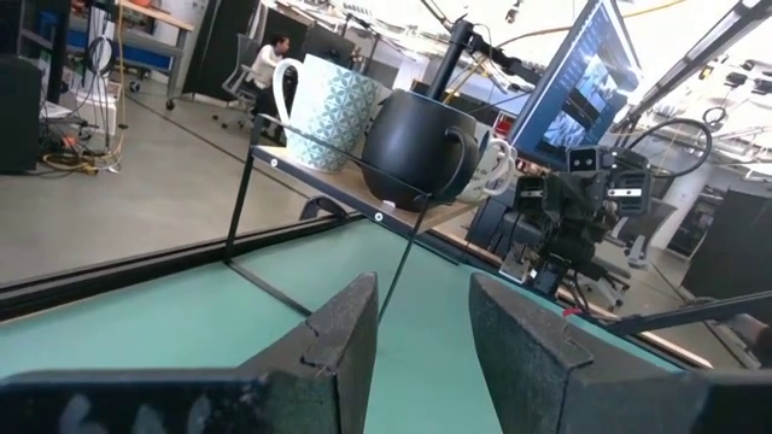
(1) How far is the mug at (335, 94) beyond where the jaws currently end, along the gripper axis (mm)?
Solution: 296 mm
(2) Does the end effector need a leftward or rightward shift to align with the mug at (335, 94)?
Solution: left
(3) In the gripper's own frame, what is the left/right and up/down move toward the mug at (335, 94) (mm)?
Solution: 63 mm to the left and 42 mm up
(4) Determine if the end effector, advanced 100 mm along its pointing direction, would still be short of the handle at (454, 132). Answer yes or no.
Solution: yes
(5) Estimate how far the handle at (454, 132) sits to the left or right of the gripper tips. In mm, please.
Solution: 46 mm to the right
